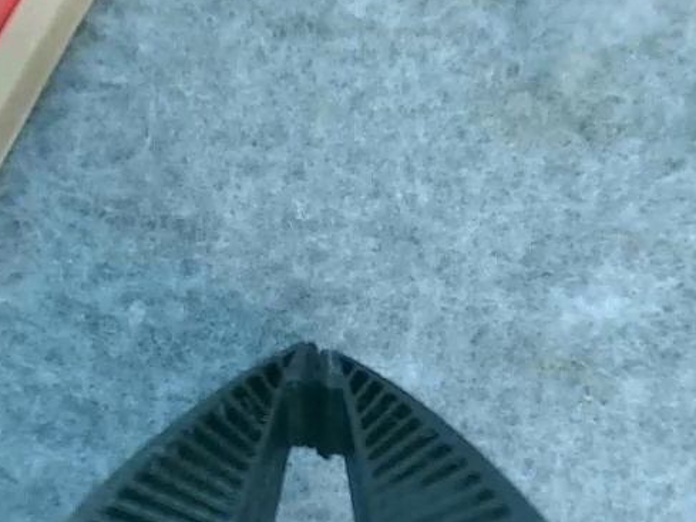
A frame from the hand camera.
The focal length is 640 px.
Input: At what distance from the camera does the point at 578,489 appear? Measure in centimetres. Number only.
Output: 13
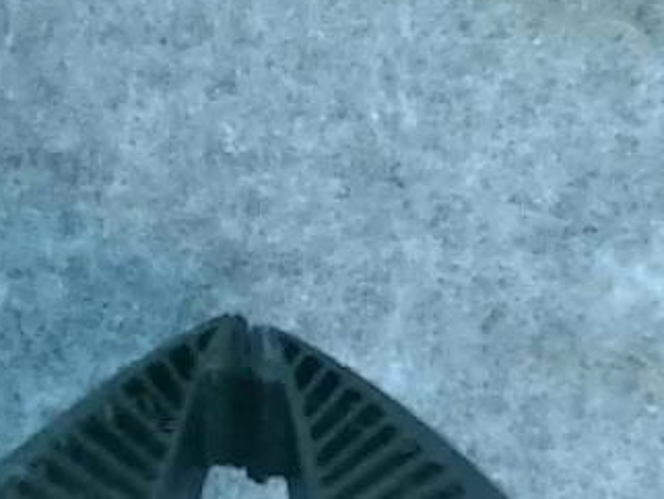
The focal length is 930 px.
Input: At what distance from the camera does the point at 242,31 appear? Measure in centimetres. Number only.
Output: 15
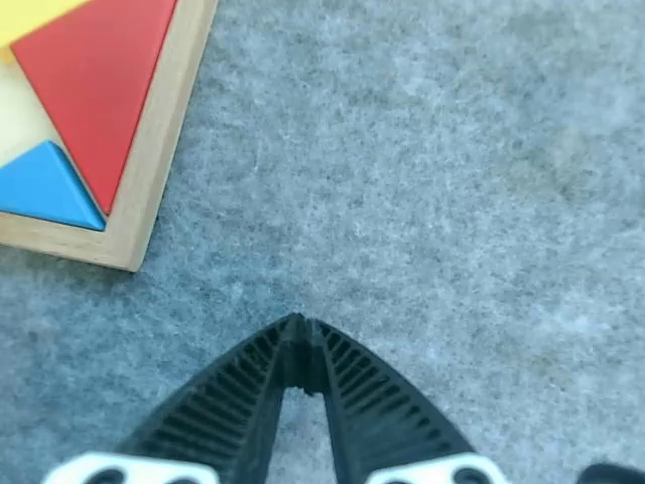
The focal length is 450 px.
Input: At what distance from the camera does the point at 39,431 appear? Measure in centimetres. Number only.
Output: 13
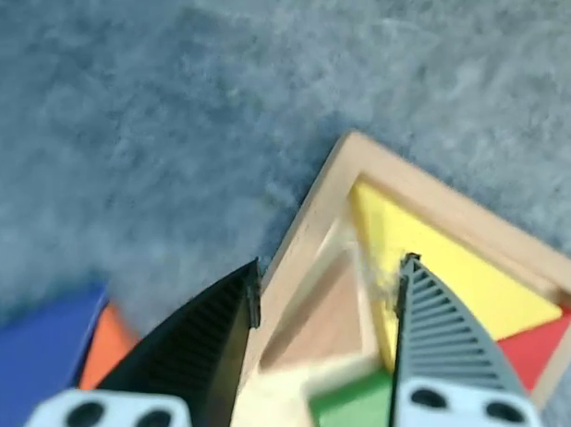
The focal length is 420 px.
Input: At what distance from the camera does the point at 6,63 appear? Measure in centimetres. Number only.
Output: 11
